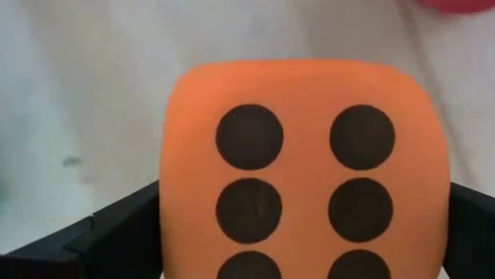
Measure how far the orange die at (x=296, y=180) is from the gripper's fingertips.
31 millimetres

